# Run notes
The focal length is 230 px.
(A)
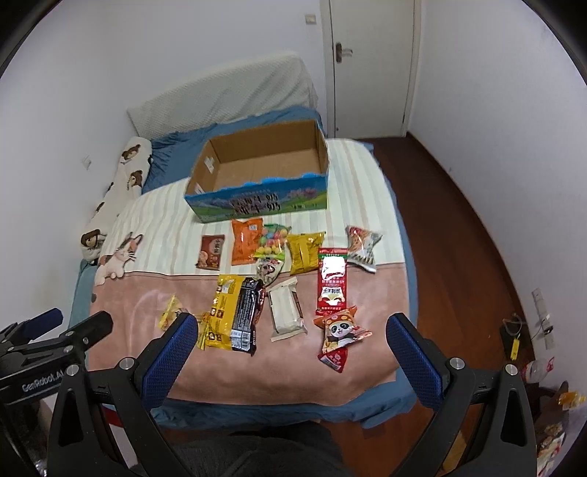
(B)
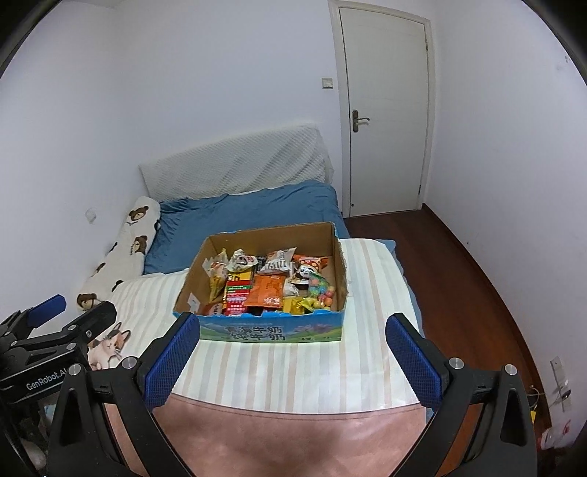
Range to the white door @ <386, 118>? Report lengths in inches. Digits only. 59.3
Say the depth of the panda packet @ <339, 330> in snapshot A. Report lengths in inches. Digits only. 13.9
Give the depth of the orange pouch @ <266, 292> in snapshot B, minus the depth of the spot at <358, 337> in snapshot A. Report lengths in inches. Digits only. 4.3
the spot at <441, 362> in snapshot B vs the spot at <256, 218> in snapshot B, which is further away spot at <256, 218> in snapshot B
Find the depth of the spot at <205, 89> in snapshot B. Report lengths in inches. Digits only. 50.2
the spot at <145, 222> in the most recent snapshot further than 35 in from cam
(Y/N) Y.
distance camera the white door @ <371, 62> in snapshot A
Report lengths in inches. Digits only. 52.6
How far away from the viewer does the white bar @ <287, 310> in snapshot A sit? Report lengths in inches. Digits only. 16.3
